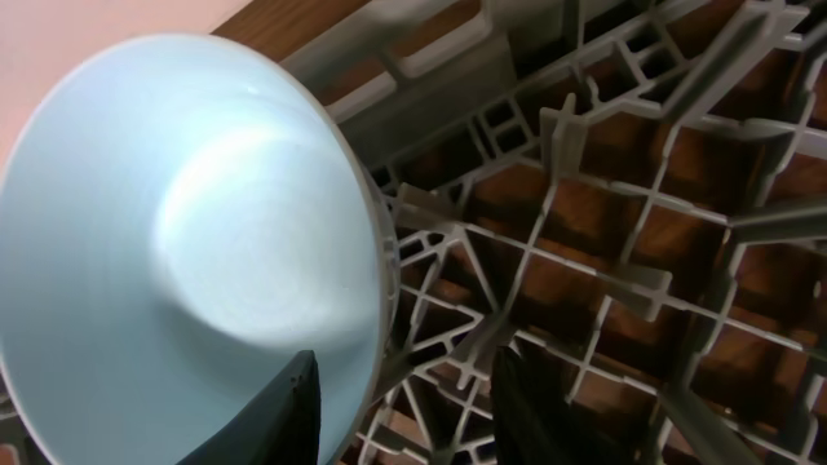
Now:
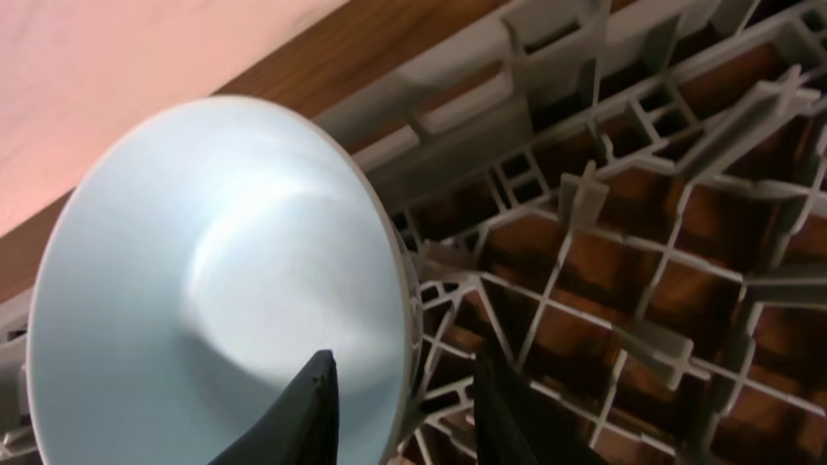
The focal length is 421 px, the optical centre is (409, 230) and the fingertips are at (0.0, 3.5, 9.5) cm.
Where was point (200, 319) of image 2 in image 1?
[173, 280]
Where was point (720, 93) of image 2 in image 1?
[709, 31]
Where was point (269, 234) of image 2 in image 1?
[242, 184]
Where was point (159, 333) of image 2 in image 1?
[132, 298]
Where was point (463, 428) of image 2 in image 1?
[450, 377]
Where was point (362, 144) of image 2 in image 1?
[338, 89]
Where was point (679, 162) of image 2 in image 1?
[665, 103]
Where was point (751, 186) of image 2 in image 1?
[738, 126]
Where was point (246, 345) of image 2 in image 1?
[223, 307]
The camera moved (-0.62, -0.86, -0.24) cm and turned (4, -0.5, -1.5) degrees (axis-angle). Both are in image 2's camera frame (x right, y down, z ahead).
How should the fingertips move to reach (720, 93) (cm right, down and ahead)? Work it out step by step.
Same point in image 1: (709, 31)
Lens distortion: small
With the camera's turn undone = (709, 31) rotated by (-4, 0.5, 1.5) degrees = (710, 72)
Shift in y = 72 - 93 = -21 px
Pixels from centre = 72 - 230 = -158 px
Depth = (focal length * move down - pixels from centre * move ahead) / shift = (421 * (-0.86) - (-158) * (-0.24)) / (-21) = (-362.06 - 37.92) / (-21) = -399.98 / (-21) = 19.0 cm
Right of the camera ≈ 14.2 cm
Down from the camera ≈ -6.3 cm
Offset = (right, down, depth) - fingertips = (14.2, -6.3, 19.0) - (0.0, 3.5, 9.5) = (14.2, -9.8, 9.5) cm
Between the fingers? no
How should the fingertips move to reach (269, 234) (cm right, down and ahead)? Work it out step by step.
Same point in image 1: (242, 184)
Lens distortion: small
With the camera's turn undone = (242, 184) rotated by (-4, 0.5, 1.5) degrees = (248, 209)
Shift in y = 209 - 234 = -25 px
Pixels from centre = 209 - 230 = -21 px
Depth = (focal length * move down - pixels from centre * move ahead) / shift = (421 * (-0.86) - (-21) * (-0.24)) / (-25) = (-362.06 - 5.04) / (-25) = -367.1 / (-25) = 14.7 cm
Right of the camera = (x - centre x) * depth / focal length = (269 - 409) * 14.7 / 421 = -4.9 cm
Down from the camera = (y - centre y) * depth / focal length = (234 - 230) * 14.7 / 421 = 0.1 cm
Offset = (right, down, depth) - fingertips = (-4.9, 0.1, 14.7) - (0.0, 3.5, 9.5) = (-4.9, -3.4, 5.2) cm
Between the fingers? no
